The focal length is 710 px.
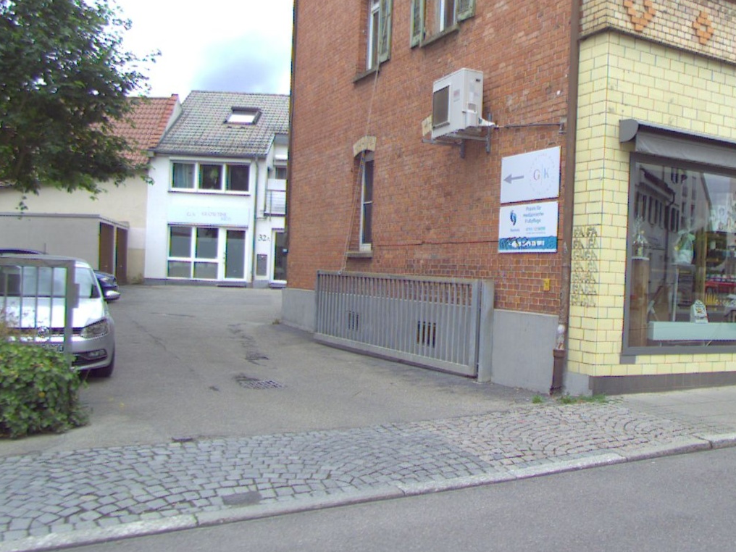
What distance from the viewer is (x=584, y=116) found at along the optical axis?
812 cm

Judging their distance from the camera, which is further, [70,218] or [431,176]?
[70,218]

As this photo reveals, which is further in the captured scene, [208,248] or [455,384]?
[208,248]

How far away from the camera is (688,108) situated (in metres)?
8.59

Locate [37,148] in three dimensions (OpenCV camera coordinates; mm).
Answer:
(-8134, -3021, 18201)

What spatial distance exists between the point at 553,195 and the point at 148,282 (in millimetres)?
22574

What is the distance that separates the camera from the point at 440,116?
10.0m

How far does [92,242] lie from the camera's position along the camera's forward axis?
24.5 m

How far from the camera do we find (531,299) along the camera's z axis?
896 centimetres

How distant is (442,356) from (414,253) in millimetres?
2041

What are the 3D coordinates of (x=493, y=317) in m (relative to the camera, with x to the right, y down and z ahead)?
(1.69, 0.53, 9.50)

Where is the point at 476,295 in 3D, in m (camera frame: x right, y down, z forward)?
(1.47, 0.26, 9.58)

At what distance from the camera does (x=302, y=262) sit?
16240 millimetres

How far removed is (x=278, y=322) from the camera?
16.2 m

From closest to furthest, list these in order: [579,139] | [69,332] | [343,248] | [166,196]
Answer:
[579,139], [69,332], [343,248], [166,196]

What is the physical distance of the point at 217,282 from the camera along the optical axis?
29496 mm

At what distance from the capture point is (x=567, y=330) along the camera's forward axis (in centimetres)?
829

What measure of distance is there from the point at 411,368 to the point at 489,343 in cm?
125

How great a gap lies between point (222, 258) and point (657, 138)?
2437 cm

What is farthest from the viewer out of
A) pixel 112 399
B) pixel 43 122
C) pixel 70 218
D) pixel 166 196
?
pixel 166 196

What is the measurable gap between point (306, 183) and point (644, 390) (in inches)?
388

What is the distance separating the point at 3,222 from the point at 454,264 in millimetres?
18893

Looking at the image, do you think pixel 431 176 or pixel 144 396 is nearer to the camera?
pixel 144 396
